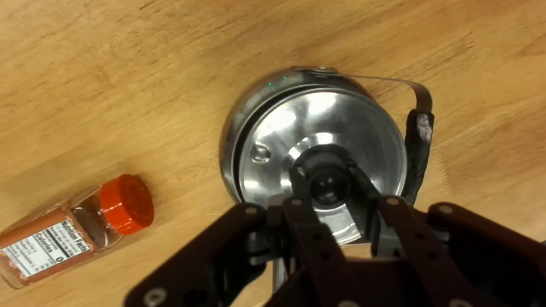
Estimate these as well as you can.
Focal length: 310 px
What's the depth to the point at (451, 286)?
Answer:
7.4 cm
how far is it the point at (521, 211) to the point at (451, 286)
Answer:
29.3 cm
Let me check the distance from the point at (82, 268) to the point at (228, 36).
Answer:
23.3 cm
How far do you reckon the point at (93, 266) is from the point at (264, 165)?
Answer:
20.4 cm
Taking 20 cm as the threshold, is the point at (82, 268) beyond it from the camera? Answer yes or no.
Answer:
yes
Find which of the point at (521, 211) and the point at (180, 79) lies farther from the camera.
Answer:
the point at (521, 211)
How far away from the viewer does the point at (93, 266) sit?
Answer:
27.3 cm
Tell me the distance between the camera and the point at (228, 36).
Answer:
22.7 cm
